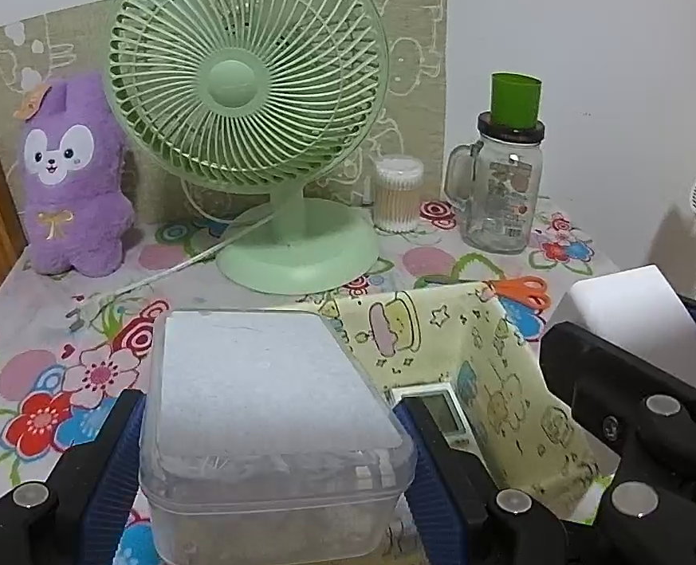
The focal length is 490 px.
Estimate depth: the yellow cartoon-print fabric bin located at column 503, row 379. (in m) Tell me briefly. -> It's roughly 0.28 m from the lens.
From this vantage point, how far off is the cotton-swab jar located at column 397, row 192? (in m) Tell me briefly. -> 0.54 m or so.
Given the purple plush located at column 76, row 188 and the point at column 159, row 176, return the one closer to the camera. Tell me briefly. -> It's the purple plush located at column 76, row 188.
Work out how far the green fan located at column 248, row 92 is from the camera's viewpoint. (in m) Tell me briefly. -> About 0.31 m from the camera.
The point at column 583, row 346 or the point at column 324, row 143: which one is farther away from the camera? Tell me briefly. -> The point at column 324, row 143, it's more distant.
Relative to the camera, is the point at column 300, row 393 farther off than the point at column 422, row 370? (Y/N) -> N
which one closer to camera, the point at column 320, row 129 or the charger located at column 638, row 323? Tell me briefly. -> Should be the charger located at column 638, row 323.
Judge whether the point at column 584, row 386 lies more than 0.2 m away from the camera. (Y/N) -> N
